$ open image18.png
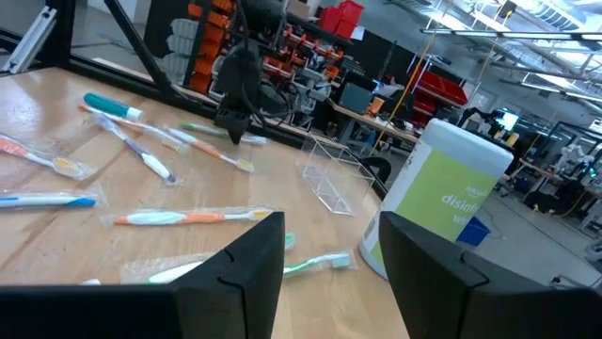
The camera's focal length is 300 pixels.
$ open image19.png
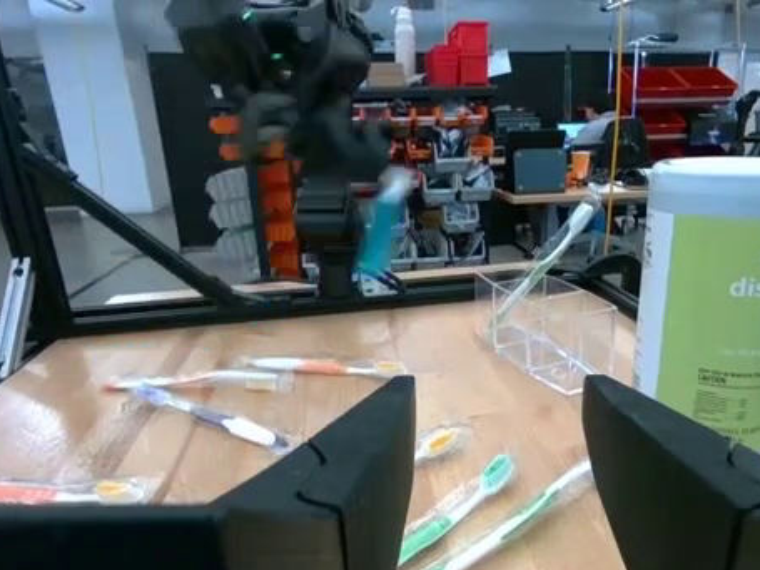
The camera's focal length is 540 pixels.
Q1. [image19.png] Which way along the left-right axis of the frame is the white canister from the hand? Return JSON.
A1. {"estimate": "right"}

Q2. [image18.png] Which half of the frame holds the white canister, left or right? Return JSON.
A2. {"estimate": "right"}

